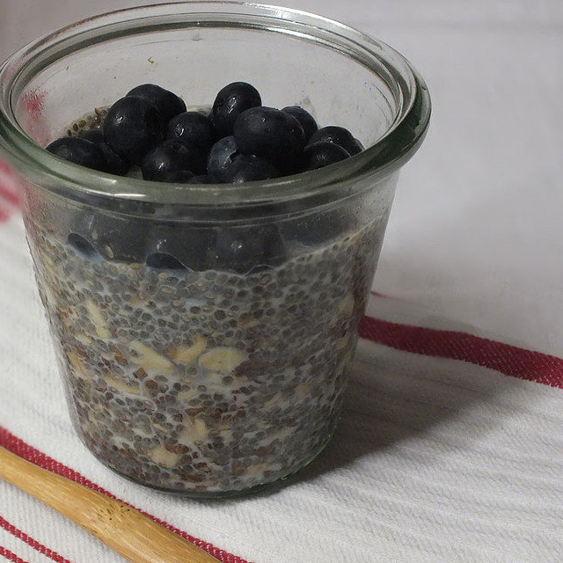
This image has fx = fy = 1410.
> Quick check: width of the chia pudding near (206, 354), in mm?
64
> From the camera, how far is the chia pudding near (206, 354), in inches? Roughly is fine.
12
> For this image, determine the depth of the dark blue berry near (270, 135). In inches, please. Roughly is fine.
12
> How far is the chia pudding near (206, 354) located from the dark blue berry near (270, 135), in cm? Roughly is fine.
5
